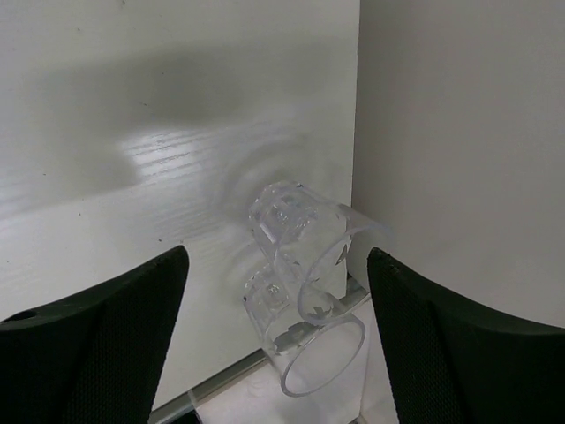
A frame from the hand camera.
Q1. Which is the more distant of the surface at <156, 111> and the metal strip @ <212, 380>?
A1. metal strip @ <212, 380>

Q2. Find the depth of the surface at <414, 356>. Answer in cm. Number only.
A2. 9

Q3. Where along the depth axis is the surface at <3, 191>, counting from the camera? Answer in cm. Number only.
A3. 14

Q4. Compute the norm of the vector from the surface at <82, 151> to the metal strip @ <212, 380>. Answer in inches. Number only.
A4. 8

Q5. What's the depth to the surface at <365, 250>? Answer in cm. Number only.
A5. 32

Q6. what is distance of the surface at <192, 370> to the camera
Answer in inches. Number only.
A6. 10

